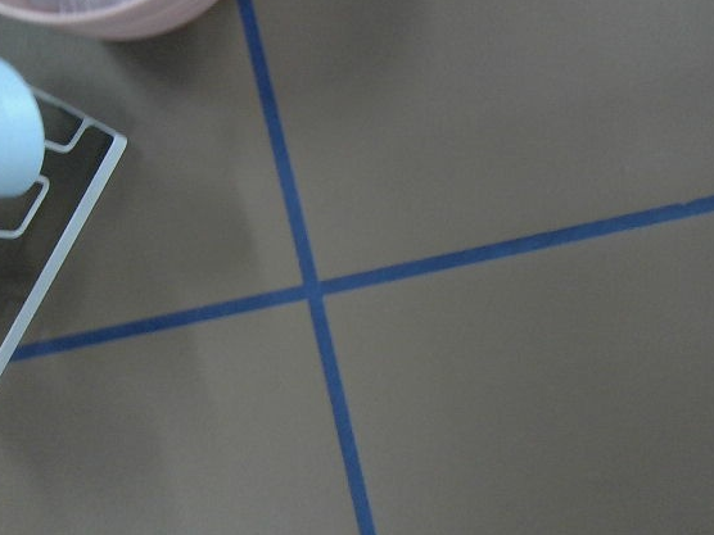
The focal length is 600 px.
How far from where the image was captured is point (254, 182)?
389mm

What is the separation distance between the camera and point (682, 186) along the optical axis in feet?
1.180

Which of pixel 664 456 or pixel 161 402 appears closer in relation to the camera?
pixel 664 456

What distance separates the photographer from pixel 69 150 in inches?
15.72

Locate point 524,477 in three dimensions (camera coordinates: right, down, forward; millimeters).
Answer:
(103, 129, 364)

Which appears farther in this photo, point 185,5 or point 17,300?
point 17,300

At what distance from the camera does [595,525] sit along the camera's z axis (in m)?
0.358

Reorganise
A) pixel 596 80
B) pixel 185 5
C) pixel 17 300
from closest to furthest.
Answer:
1. pixel 185 5
2. pixel 596 80
3. pixel 17 300

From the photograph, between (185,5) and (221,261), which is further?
(221,261)

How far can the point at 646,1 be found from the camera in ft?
1.198

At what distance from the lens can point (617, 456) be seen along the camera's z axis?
0.358 m

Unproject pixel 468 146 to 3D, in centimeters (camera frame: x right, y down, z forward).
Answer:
(7.0, -7.6, 37.5)

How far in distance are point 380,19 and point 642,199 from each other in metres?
0.200

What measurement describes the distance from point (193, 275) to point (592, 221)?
255 millimetres

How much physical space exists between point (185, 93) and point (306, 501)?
27.5 cm

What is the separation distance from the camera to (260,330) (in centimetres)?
38.5

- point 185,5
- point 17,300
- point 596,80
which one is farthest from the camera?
point 17,300

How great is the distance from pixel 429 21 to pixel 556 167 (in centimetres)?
12.4

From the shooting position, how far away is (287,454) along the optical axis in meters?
0.380

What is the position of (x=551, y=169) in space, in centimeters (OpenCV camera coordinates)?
(12.1, -6.1, 36.9)

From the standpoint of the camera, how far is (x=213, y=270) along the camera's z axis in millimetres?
389

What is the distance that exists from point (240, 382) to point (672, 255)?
0.917ft

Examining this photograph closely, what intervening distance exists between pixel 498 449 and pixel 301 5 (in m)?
0.310
